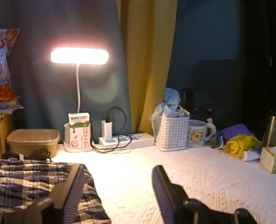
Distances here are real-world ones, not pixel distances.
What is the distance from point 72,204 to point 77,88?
0.484 metres

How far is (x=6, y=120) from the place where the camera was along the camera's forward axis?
40.6cm

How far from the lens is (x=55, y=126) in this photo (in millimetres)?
548

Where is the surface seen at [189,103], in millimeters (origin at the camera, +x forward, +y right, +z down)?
(1070, 321, -58)

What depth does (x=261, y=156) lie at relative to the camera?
46.0 cm

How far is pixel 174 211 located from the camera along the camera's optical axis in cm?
7.2

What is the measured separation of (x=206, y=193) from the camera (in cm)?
33.9

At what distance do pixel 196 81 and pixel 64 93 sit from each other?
32.44 inches

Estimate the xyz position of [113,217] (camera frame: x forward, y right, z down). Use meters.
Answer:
(0.265, -0.038, 0.185)

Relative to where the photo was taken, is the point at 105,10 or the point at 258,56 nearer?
the point at 105,10

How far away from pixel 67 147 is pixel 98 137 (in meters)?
0.122

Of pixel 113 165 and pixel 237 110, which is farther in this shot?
pixel 237 110

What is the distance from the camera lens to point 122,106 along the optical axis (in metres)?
0.579

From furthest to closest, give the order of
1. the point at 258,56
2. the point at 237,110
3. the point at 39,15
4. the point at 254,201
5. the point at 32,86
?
the point at 237,110
the point at 258,56
the point at 32,86
the point at 39,15
the point at 254,201

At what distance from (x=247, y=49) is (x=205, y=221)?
1.356 metres

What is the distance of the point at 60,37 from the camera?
18.06 inches

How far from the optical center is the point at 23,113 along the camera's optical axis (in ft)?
1.725
